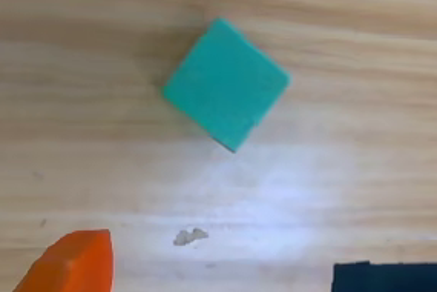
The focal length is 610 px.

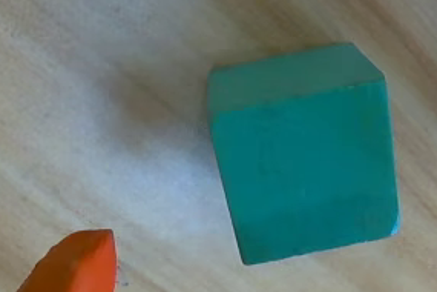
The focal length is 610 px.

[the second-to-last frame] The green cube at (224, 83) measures 4.1 centimetres across.
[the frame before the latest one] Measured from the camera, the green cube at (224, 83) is 25.0 centimetres away.
